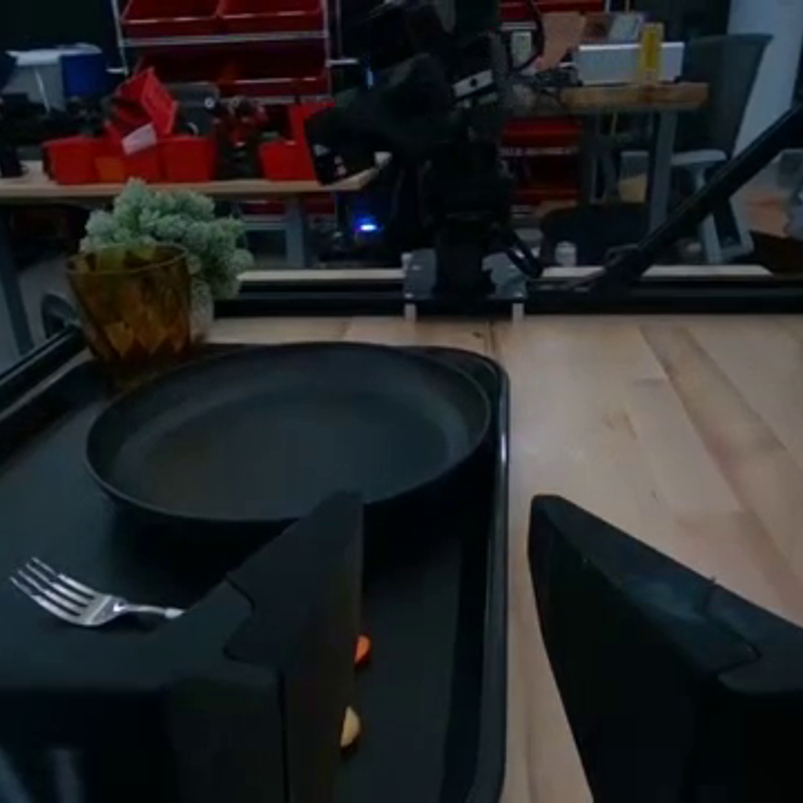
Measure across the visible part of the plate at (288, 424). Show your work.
Actual span ≈ 25.0 cm
Edge pixels: (87, 442), (486, 425)
Span in the image = √((486 - 87)² + (442 - 425)²) = 399 px
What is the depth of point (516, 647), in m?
0.314
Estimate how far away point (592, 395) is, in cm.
54.8
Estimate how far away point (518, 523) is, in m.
0.398
